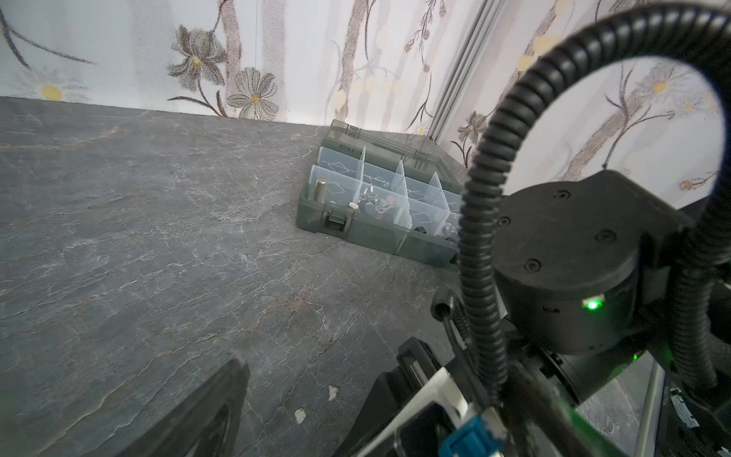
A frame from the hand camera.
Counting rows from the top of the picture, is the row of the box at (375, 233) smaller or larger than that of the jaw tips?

smaller

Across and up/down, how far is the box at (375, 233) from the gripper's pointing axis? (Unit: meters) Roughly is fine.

right 0.01 m, down 0.07 m

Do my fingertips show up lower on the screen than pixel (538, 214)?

yes

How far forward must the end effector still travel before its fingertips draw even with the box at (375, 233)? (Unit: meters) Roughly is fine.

0.23 m

